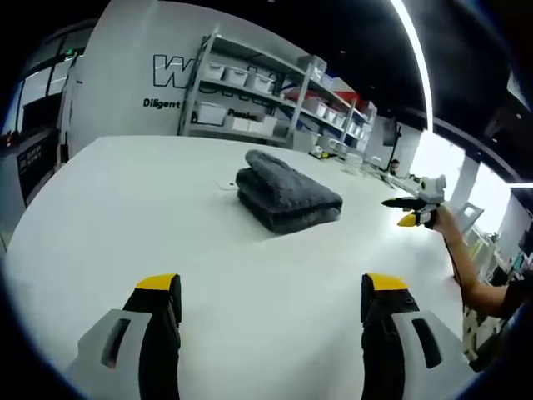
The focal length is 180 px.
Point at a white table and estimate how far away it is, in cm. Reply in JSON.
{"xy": [126, 217], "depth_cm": 19.0}
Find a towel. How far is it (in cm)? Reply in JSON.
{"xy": [287, 191], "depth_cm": 25.7}
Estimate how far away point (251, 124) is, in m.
2.230
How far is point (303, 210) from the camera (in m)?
0.286
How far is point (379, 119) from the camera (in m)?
4.666
